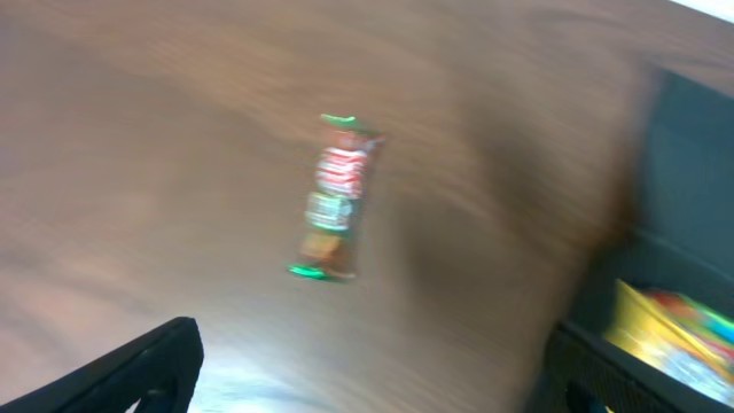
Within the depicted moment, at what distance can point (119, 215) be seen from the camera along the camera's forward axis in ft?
1.034

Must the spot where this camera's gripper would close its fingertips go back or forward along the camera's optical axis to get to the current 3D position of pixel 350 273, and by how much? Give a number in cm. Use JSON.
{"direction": "forward", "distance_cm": 21.0}

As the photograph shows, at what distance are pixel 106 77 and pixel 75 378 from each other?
39.3 centimetres

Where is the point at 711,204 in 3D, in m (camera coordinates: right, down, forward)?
(0.312, -0.002, 0.336)

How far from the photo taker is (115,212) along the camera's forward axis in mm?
316

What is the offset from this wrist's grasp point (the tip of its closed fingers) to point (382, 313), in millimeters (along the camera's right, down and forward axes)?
(11, 51, 201)

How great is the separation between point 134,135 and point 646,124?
48.7 centimetres

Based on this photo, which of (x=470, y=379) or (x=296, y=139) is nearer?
(x=470, y=379)

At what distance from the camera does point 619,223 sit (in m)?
0.327

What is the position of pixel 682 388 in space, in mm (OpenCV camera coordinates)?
(52, 30, 61)

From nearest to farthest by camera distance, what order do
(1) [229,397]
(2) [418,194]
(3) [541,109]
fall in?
(1) [229,397] → (2) [418,194] → (3) [541,109]

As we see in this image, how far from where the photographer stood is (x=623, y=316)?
11.87 inches

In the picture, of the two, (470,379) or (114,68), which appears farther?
(114,68)

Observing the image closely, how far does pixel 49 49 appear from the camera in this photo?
1.202ft

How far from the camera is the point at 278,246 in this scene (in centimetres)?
31.1

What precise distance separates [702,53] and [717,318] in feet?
0.913

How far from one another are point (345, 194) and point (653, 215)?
0.276 meters

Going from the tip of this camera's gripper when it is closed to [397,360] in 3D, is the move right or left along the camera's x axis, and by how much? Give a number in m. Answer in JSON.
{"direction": "right", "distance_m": 0.022}

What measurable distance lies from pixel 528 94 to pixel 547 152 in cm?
6.4

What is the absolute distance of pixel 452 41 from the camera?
384 mm

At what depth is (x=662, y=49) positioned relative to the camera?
1.280 feet

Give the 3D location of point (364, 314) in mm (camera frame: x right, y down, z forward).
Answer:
(-5, 85, 295)

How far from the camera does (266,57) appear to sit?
1.217 feet

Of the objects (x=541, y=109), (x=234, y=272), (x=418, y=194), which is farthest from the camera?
(x=541, y=109)

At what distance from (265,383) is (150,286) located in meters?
0.121

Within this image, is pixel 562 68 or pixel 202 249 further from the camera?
pixel 562 68

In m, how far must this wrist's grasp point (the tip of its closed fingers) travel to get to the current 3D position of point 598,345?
0.052
